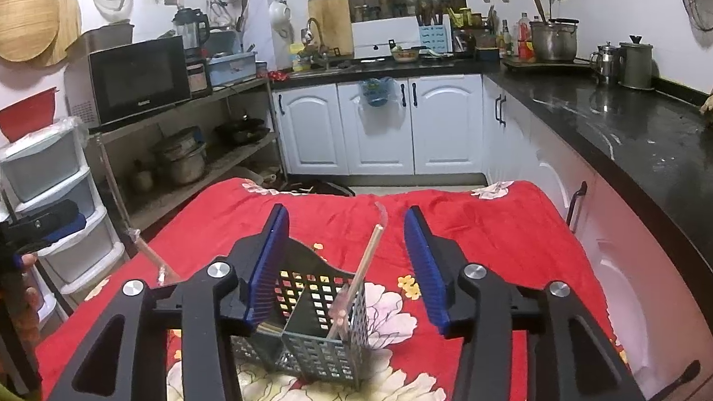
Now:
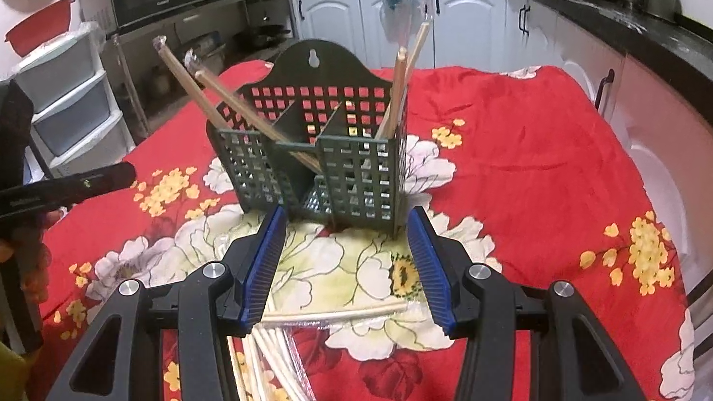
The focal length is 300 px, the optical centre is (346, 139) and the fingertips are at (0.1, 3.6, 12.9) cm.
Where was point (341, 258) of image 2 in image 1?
out of view
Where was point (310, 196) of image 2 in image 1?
[281, 355]
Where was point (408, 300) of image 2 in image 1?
out of view
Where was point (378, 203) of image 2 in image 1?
[339, 370]
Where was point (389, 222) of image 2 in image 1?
[351, 380]
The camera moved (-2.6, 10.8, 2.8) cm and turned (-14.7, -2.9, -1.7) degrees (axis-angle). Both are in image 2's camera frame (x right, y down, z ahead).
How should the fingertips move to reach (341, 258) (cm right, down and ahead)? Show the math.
Same point in image 1: out of view, so can't triangulate
Depth by eye ≈ 24.6 cm
Right of the camera ≈ -0.5 cm
Down from the camera ≈ 10.3 cm
From the fingertips = (right, down, depth) - fingertips = (-0.5, 10.3, 24.6) - (0.1, 3.6, 12.9) = (-0.6, 6.7, 11.7) cm
Between the fingers? no
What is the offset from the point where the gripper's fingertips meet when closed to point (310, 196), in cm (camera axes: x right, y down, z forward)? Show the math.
Same point in image 1: (281, 355)
Lens distortion: too large to triangulate
Depth by eye ≈ 29.8 cm
Right of the camera = (x - centre x) · depth / focal length = (310 - 346) · 29.8 / 300 = -3.6 cm
Down from the camera = (y - centre y) · depth / focal length = (196 - 139) · 29.8 / 300 = 5.7 cm
From the fingertips = (right, down, depth) - fingertips = (-3.6, 5.7, 29.8) - (0.1, 3.6, 12.9) = (-3.7, 2.1, 16.9) cm
Between the fingers? no
